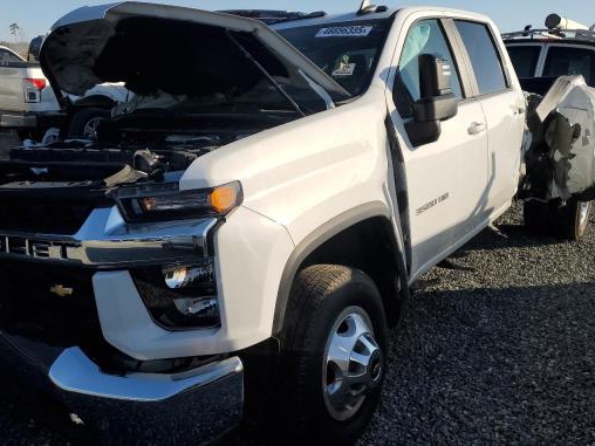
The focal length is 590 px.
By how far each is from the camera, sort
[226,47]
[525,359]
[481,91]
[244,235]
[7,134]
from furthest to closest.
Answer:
[7,134]
[481,91]
[525,359]
[226,47]
[244,235]

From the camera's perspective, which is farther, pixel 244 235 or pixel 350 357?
pixel 350 357

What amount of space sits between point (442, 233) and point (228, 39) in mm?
1677

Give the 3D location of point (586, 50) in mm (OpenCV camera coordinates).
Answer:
(3745, -2238, 7876)

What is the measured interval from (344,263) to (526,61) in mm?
6462

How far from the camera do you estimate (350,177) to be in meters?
2.51

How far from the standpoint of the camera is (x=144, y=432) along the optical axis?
6.03 ft

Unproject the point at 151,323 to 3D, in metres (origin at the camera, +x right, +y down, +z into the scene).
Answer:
(-0.47, 0.33, 1.89)

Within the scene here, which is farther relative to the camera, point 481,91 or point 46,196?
point 481,91

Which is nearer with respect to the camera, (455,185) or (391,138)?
(391,138)

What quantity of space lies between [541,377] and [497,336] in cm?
51

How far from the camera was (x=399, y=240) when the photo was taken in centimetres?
287

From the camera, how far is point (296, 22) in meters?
3.93

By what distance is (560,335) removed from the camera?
3786mm

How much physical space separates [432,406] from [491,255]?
271 centimetres

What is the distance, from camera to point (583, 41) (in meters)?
7.84

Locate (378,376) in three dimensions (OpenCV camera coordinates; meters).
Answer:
(0.35, 0.66, 2.56)

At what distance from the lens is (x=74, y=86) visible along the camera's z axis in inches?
125

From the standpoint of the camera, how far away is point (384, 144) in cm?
281

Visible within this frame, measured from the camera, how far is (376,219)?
105 inches

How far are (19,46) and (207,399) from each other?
5443 centimetres

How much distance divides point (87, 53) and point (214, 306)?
5.38 ft

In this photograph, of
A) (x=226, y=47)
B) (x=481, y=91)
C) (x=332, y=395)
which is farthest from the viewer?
(x=481, y=91)
